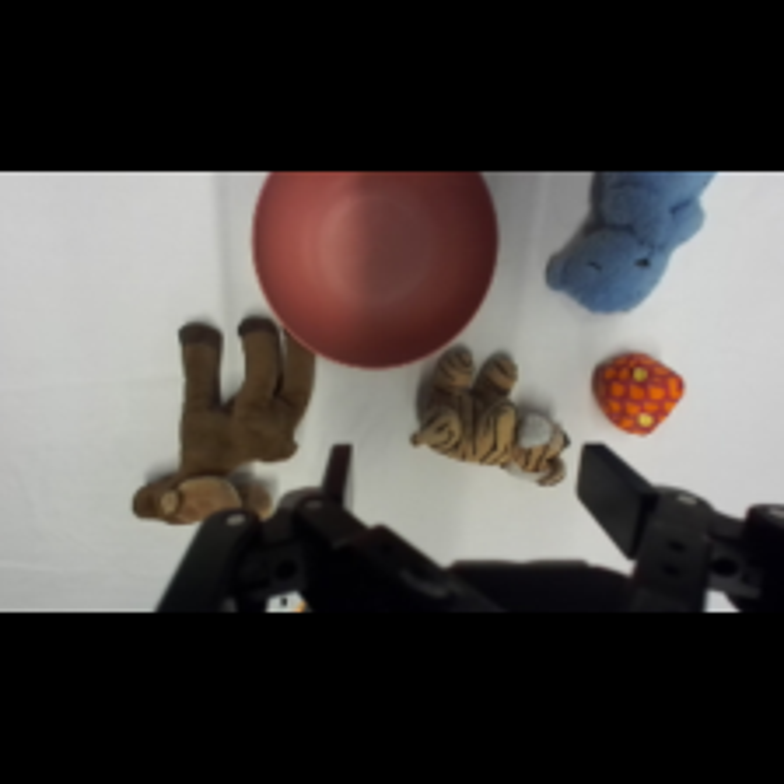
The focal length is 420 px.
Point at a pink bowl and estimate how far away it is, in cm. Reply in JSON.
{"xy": [372, 271], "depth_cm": 36.6}
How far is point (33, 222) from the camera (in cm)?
35.4
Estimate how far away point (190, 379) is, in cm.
37.5
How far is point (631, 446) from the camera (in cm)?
42.6
